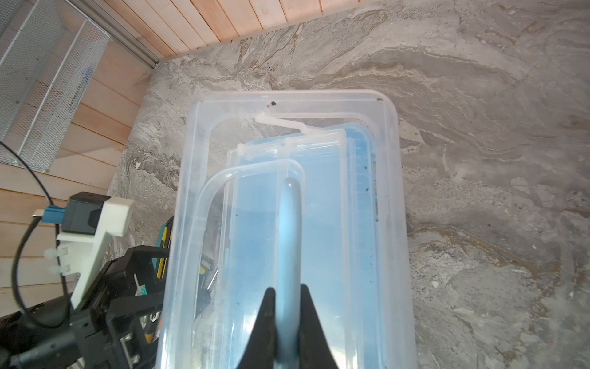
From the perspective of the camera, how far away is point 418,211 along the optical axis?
230mm

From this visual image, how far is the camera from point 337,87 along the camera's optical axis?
322 millimetres

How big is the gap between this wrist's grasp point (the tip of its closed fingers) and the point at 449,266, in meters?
0.206

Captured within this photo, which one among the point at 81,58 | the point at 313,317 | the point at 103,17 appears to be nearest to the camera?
the point at 313,317

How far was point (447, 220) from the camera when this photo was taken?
0.710 ft

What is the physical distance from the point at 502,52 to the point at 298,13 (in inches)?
13.25

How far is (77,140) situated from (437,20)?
0.822 meters

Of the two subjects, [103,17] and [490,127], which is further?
[103,17]

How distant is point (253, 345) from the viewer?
0.063 metres

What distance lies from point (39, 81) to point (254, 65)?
448mm

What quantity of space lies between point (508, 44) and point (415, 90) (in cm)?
9.7

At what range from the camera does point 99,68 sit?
1.907 ft

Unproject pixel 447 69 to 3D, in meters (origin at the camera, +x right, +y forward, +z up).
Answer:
(0.210, 0.257, 0.131)

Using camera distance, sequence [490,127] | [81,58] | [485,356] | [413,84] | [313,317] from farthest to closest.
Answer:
[81,58], [413,84], [490,127], [485,356], [313,317]

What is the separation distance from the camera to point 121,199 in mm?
207

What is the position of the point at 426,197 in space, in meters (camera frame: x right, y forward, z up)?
(0.164, 0.230, -0.017)

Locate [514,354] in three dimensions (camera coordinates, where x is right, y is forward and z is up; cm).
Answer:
(19.7, 17.3, -13.6)

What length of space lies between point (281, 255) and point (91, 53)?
65.8 cm

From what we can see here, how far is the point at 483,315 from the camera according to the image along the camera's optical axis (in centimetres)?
18.7

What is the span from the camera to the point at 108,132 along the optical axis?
0.617 metres

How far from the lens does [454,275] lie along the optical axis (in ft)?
0.664

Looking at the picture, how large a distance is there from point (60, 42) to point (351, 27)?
61.2 cm

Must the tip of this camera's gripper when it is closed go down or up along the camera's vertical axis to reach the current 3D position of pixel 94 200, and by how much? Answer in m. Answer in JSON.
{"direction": "up", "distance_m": 0.034}

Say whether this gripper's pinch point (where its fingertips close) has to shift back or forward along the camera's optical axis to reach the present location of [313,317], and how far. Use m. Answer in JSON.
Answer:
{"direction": "back", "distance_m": 0.022}

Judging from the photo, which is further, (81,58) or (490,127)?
(81,58)

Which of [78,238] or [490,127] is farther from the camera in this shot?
[490,127]

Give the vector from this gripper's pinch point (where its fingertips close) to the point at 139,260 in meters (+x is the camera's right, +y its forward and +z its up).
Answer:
(-0.176, 0.167, -0.044)
